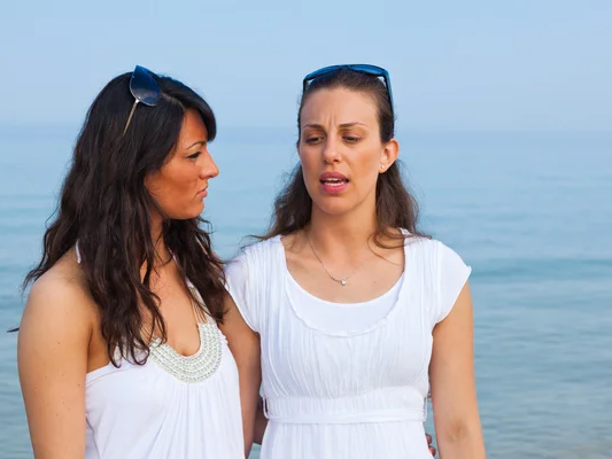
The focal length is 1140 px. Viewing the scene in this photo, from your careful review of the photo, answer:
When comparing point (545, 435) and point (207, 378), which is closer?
point (207, 378)

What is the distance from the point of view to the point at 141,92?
11.3 ft

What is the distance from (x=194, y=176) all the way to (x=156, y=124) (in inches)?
8.5

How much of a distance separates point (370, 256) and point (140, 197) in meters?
0.82

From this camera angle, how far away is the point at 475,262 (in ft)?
52.3

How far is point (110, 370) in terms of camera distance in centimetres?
328

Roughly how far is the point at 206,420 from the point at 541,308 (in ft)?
33.0

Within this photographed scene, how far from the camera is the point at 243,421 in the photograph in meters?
3.80

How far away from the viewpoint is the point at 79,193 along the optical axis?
3420 millimetres

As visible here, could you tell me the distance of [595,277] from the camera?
601 inches

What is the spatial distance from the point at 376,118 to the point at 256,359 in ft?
2.92

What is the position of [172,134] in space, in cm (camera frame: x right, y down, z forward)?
(-41, -29, 348)

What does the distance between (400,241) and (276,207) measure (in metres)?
0.46

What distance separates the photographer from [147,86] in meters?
3.44

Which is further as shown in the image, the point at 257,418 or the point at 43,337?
the point at 257,418

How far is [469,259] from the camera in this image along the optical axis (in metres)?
16.0

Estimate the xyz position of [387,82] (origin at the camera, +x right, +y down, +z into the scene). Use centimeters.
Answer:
(28, -50, 390)

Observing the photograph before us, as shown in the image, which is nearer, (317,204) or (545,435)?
(317,204)

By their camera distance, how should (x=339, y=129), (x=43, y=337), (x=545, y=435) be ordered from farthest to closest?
(x=545, y=435), (x=339, y=129), (x=43, y=337)

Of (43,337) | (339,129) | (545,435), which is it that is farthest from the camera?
(545,435)

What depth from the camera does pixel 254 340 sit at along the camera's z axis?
377 cm

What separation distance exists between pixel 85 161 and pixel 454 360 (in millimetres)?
1342

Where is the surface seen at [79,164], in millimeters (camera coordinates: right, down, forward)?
(-682, -196, 3449)
